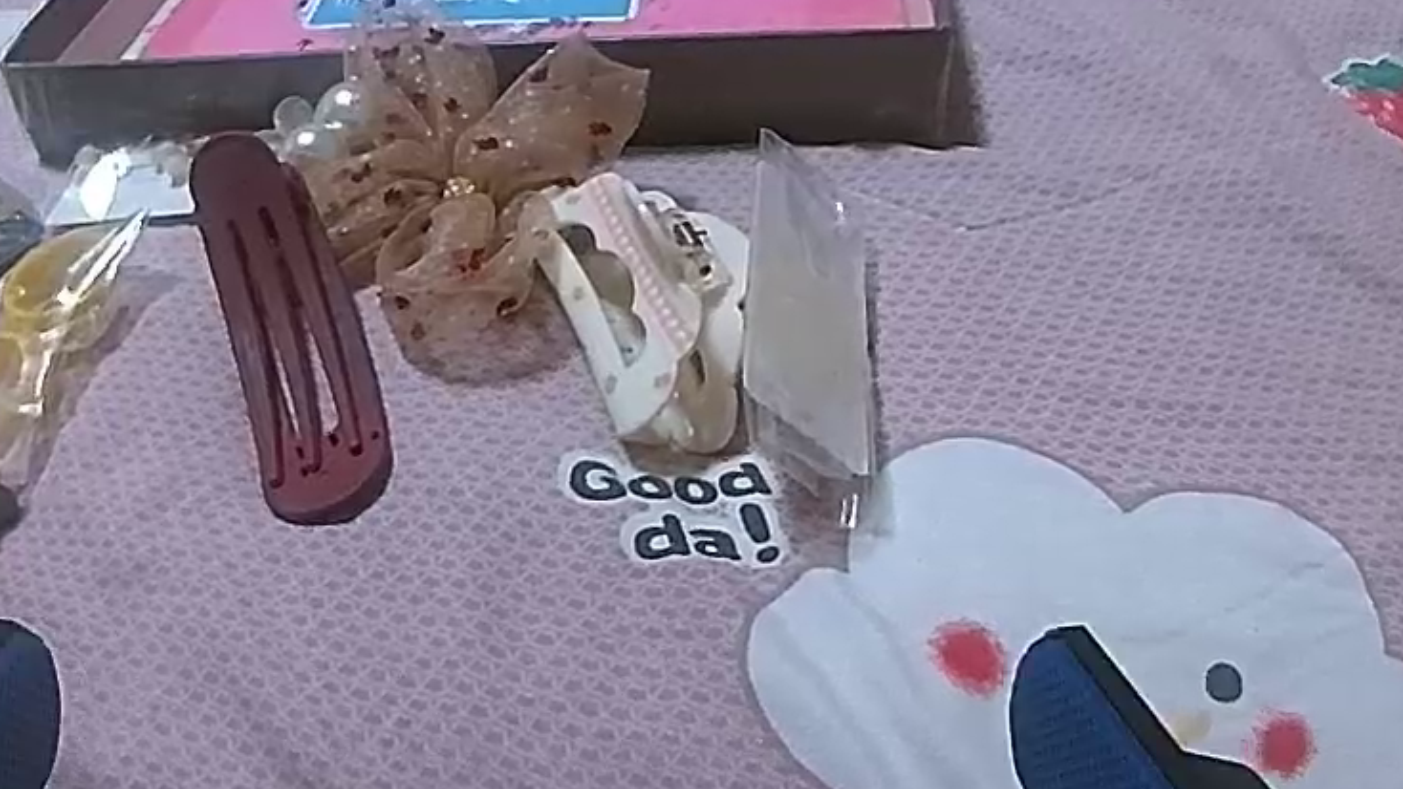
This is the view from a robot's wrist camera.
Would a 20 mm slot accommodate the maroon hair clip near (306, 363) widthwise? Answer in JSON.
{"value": false}
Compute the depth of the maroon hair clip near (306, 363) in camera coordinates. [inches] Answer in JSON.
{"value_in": 11.1}
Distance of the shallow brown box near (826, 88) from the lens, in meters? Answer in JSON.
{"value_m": 0.323}
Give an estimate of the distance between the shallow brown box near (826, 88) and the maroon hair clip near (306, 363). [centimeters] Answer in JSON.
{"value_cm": 16.3}
